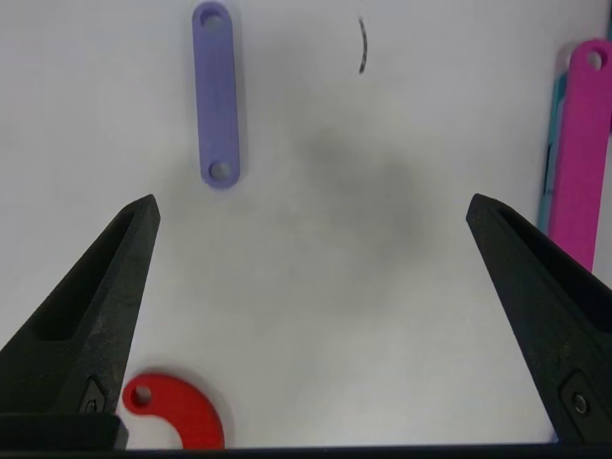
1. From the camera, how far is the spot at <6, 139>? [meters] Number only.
0.195
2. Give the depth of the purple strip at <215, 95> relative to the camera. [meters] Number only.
0.190
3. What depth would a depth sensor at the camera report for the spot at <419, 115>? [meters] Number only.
0.201
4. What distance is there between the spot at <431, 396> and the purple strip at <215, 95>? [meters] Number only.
0.175
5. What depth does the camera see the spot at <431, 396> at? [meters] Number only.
0.198
